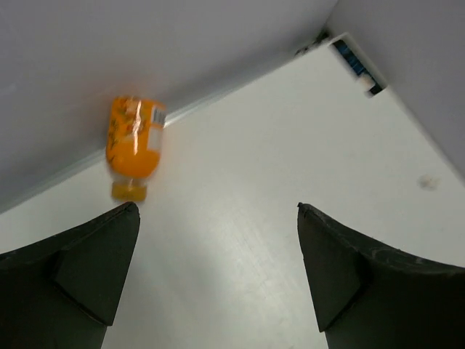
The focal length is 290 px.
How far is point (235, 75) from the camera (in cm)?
43.7
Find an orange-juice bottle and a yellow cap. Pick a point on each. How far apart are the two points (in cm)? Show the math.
Orange-juice bottle: pixel (136, 118), depth ≈ 31.8 cm
Yellow cap: pixel (126, 192), depth ≈ 33.0 cm
Gap across the image ≈ 8.5 cm
Depth gap = 33.0 - 31.8 = 1.2 cm
Distance = √(gap across the image² + depth gap²) = √(8.5² + 1.2²) = 8.6 cm
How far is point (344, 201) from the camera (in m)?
0.395
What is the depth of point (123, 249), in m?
0.128
